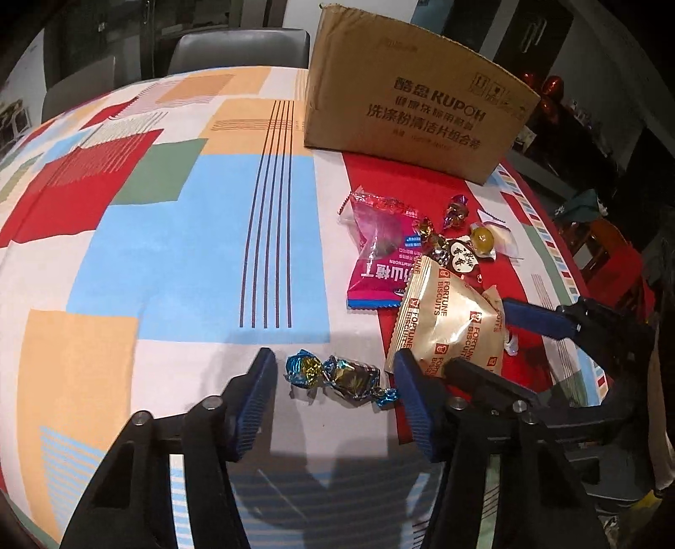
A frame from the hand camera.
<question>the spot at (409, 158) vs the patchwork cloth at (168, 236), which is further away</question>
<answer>The spot at (409, 158)</answer>
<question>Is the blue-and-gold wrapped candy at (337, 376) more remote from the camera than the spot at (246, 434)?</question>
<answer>Yes</answer>
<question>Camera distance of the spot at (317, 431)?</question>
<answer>4.5 inches</answer>
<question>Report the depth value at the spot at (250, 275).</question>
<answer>5.9 inches</answer>
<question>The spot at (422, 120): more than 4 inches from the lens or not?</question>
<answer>Yes</answer>
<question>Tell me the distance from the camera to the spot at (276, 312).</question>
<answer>5.6 inches</answer>
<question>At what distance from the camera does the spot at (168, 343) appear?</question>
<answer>4.6 inches</answer>
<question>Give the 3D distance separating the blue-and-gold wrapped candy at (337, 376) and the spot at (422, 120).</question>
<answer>9.4 inches</answer>
